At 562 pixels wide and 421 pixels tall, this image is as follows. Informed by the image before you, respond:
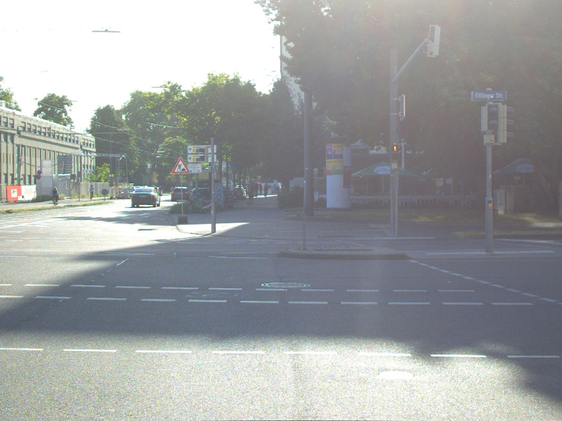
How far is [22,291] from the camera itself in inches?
686

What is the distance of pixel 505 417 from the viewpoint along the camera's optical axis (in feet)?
28.1

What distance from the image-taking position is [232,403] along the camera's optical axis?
8839mm

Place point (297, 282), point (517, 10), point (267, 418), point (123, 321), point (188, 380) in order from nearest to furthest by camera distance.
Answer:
1. point (267, 418)
2. point (188, 380)
3. point (123, 321)
4. point (297, 282)
5. point (517, 10)

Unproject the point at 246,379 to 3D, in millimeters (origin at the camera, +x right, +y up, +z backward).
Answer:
(-289, -1392, -9971)

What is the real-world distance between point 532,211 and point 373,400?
135ft

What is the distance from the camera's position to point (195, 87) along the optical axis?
3143 inches

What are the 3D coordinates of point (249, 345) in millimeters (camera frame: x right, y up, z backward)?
(-311, -1345, -12092)

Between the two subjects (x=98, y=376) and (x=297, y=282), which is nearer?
(x=98, y=376)

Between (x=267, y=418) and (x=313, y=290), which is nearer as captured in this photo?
(x=267, y=418)

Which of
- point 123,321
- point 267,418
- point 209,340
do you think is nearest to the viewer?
point 267,418

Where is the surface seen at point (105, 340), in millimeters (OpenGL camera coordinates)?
(-1788, -1322, -12315)

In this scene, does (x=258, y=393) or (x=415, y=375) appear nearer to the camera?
(x=258, y=393)

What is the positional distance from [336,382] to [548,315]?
6.17 metres

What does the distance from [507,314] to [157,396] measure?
291 inches

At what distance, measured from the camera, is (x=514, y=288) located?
18.7 m

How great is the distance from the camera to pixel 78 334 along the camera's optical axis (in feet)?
41.8

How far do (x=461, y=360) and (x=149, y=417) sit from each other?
3973mm

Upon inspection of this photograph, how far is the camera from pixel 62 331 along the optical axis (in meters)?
13.0

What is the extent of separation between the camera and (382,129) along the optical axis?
45.5 metres

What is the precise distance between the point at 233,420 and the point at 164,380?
1.71 metres

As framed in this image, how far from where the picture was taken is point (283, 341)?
12.5 metres

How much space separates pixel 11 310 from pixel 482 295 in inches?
271
